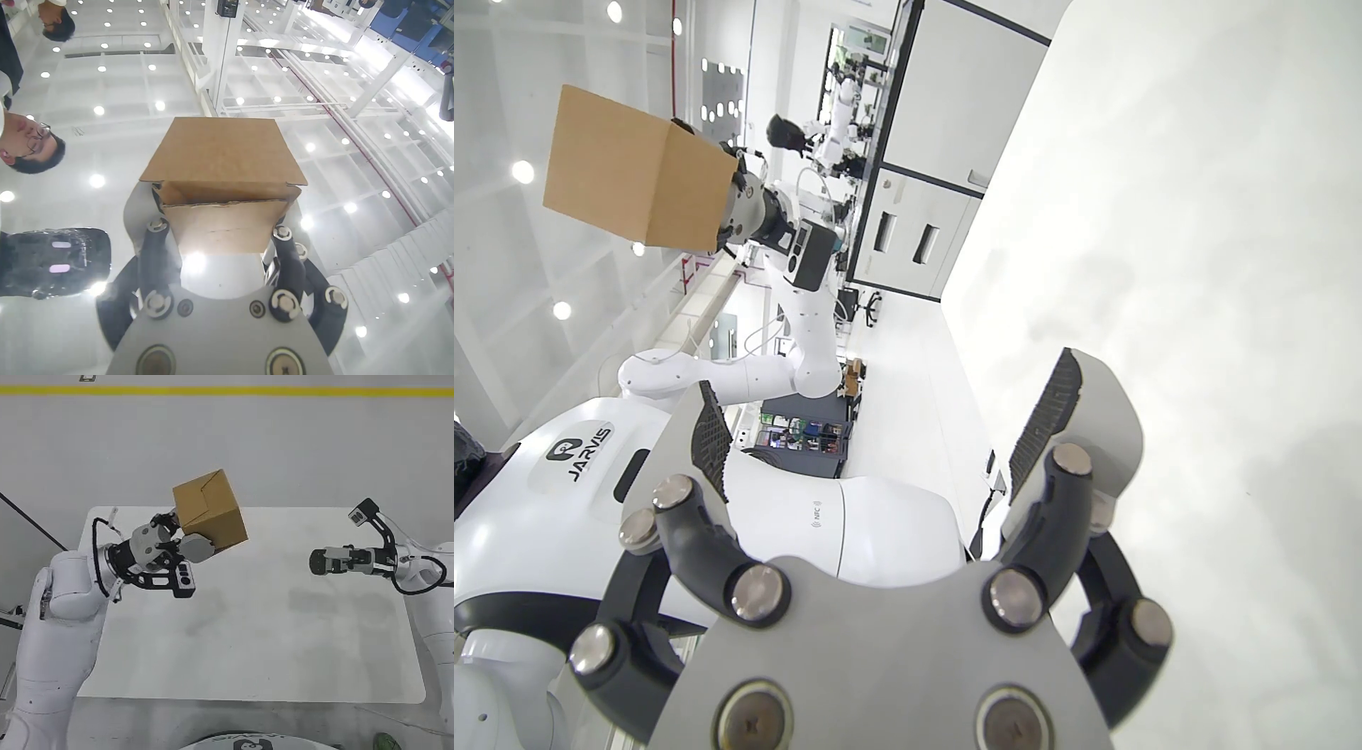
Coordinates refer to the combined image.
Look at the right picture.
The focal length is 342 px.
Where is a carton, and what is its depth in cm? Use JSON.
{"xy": [631, 177], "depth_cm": 21.6}
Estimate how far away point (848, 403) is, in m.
4.949
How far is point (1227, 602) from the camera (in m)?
0.200
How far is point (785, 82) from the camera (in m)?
5.818
